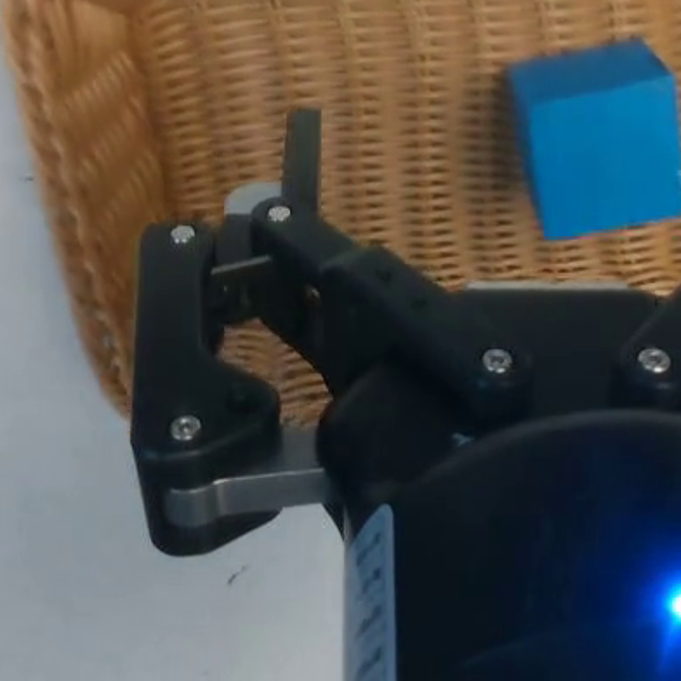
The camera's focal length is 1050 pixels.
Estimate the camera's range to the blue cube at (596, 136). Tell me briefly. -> It's about 35.2 centimetres away.
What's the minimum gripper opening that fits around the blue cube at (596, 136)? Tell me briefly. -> Probably around 5.2 centimetres.
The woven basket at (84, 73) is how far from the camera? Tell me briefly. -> Roughly 35.7 centimetres from the viewpoint.
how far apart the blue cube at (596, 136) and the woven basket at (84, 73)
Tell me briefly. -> Roughly 17.3 centimetres in a straight line.
